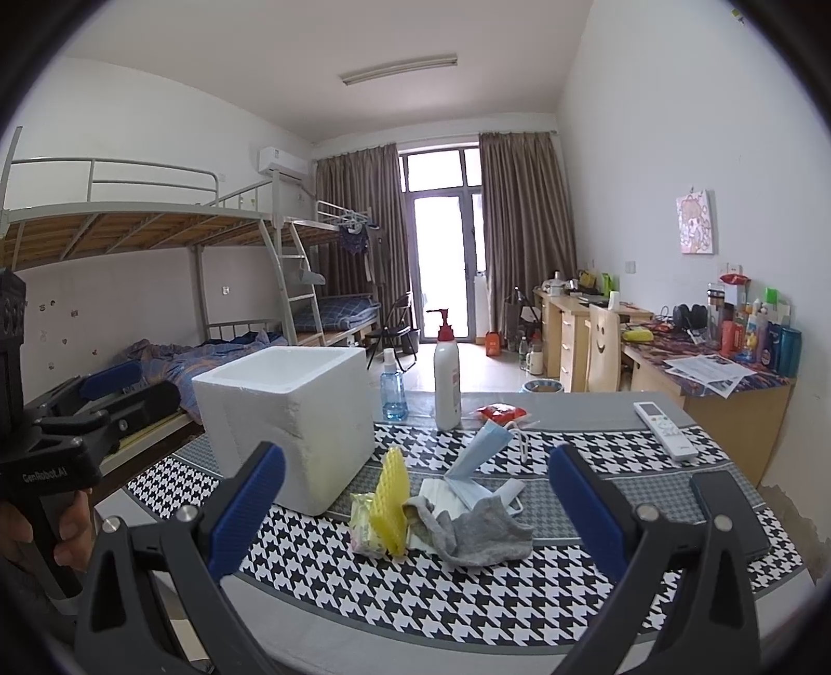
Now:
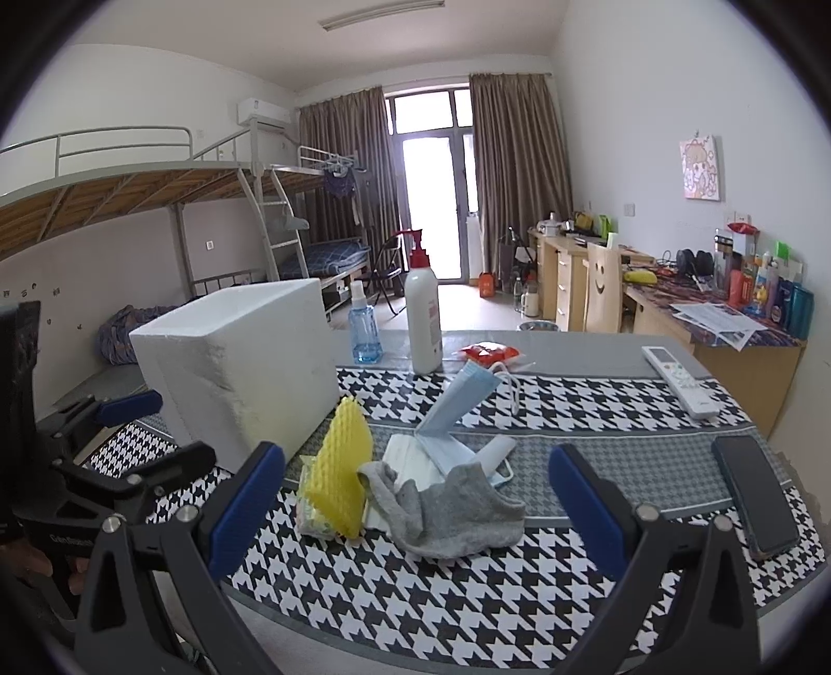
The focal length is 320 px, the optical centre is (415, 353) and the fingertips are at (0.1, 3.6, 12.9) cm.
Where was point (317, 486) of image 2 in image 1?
[379, 513]
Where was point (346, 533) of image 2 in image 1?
[395, 551]
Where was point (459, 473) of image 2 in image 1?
[484, 503]
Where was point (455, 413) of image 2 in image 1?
[476, 462]
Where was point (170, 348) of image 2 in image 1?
[242, 398]
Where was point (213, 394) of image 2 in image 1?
[285, 440]
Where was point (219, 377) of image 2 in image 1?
[293, 427]
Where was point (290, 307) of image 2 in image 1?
[342, 372]
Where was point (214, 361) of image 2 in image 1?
[290, 414]
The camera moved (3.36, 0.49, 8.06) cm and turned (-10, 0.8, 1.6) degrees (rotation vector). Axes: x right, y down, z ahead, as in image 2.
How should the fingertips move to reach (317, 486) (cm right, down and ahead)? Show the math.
Match in image 1: (379, 513)
Lens distortion: too large to triangulate
Depth ≈ 19.3 cm
Right of the camera ≈ -6.6 cm
Down from the camera ≈ 8.9 cm
Offset = (right, down, depth) − fingertips = (-6.6, 8.9, 19.3) − (0.1, 3.6, 12.9) = (-6.7, 5.3, 6.4) cm
Between the fingers? no
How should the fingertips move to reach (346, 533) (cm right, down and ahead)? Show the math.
Match in image 1: (395, 551)
Lens distortion: too large to triangulate
Depth ≈ 20.9 cm
Right of the camera ≈ -5.2 cm
Down from the camera ≈ 13.5 cm
Offset = (right, down, depth) − fingertips = (-5.2, 13.5, 20.9) − (0.1, 3.6, 12.9) = (-5.3, 9.9, 8.0) cm
Between the fingers? no
